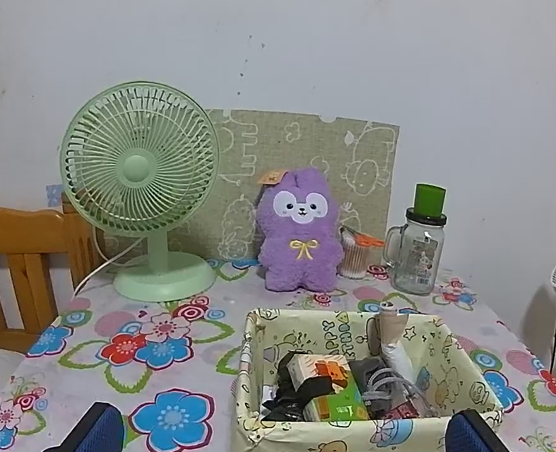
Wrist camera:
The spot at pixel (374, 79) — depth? Somewhere near 68.8 cm.
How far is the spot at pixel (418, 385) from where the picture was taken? Estimated at 36.8 cm.
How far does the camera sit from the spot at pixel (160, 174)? It's roughly 48.8 cm from the lens.
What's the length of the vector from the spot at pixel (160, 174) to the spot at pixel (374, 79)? About 44.0 cm.
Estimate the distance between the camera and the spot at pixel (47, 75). Looks like 63.1 cm.
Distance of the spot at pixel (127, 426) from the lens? I'd say 32.5 cm.
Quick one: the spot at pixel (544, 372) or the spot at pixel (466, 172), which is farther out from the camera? The spot at pixel (466, 172) is farther.
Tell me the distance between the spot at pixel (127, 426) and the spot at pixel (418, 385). Around 30.6 cm, point to point.
